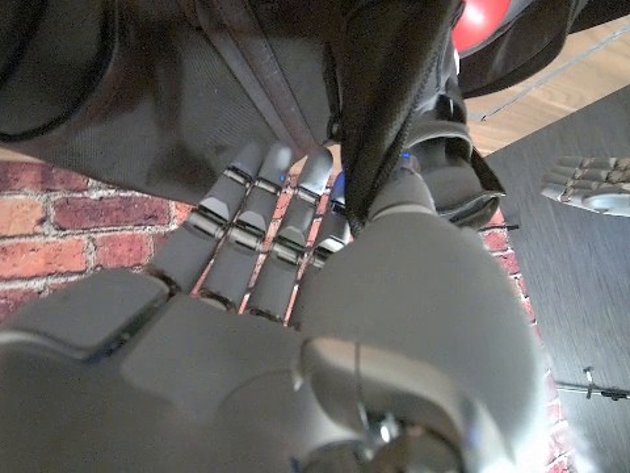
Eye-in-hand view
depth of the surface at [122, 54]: 4.9 inches
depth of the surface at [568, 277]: 66.2 inches
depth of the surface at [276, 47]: 7.4 inches
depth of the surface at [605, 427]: 63.6 inches
